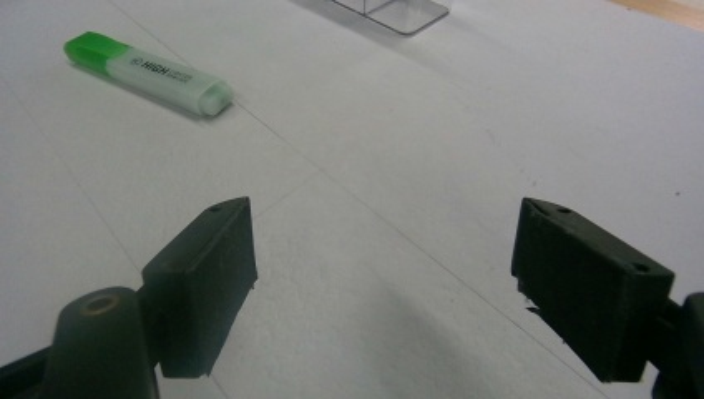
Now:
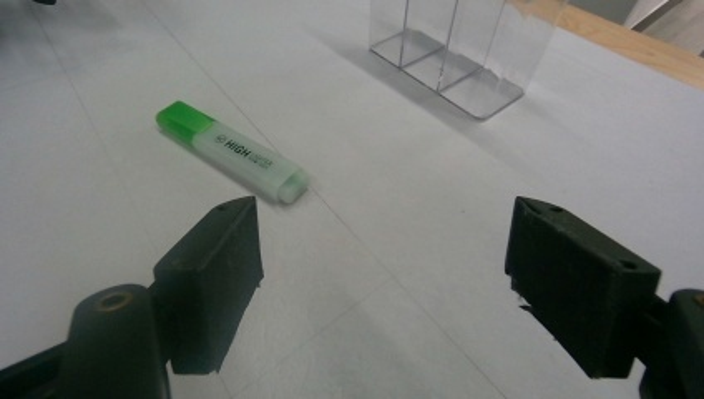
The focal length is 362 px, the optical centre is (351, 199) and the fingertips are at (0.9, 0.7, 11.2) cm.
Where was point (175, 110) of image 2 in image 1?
[85, 39]
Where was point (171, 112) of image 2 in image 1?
[81, 41]
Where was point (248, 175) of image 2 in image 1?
[166, 91]
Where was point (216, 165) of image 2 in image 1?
[135, 90]
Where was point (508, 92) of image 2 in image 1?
[433, 11]
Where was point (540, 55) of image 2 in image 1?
out of view
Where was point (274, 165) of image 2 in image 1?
[194, 78]
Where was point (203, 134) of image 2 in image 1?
[117, 58]
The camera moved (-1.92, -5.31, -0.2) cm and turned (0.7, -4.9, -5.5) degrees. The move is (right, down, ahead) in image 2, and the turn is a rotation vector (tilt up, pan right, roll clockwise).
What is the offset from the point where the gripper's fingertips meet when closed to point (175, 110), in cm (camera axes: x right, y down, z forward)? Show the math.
Match in image 1: (85, 39)
Lens distortion: small
Without the rotation = (85, 39) rotated by (-0.7, 4.9, 5.5) degrees = (146, 31)
Disparity in y = 31 − 110 = -79 px
Pixels from centre = 31 − 199 = -168 px
Depth = (focal length × move down − pixels from centre × move ahead) / disparity = (362 × (-5.31) − (-168) × (-0.2)) / (-79) = (-1922.22 − 33.6) / (-79) = -1955.82 / (-79) = 24.8 cm
Right of the camera = (x − centre x) × depth / focal length = (175 − 351) × 24.8 / 362 = -12.1 cm
Down from the camera = (y − centre y) × depth / focal length = (110 − 199) × 24.8 / 362 = -6.1 cm
From the fingertips = (right, down, depth) − fingertips = (-12.1, -6.1, 24.8) − (0.9, 0.7, 11.2) = (-13.0, -6.8, 13.6) cm
Between the fingers? no
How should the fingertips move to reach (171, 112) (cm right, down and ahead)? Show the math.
Match in image 1: (81, 41)
Lens distortion: small
Without the rotation = (81, 41) rotated by (-0.7, 4.9, 5.5) degrees = (142, 33)
Disparity in y = 33 − 112 = -79 px
Pixels from centre = 33 − 199 = -166 px
Depth = (focal length × move down − pixels from centre × move ahead) / disparity = (362 × (-5.31) − (-166) × (-0.2)) / (-79) = (-1922.22 − 33.2) / (-79) = -1955.42 / (-79) = 24.8 cm
Right of the camera = (x − centre x) × depth / focal length = (171 − 351) × 24.8 / 362 = -12.3 cm
Down from the camera = (y − centre y) × depth / focal length = (112 − 199) × 24.8 / 362 = -6.0 cm
From the fingertips = (right, down, depth) − fingertips = (-12.3, -6.0, 24.8) − (0.9, 0.7, 11.2) = (-13.2, -6.7, 13.6) cm
Between the fingers? no
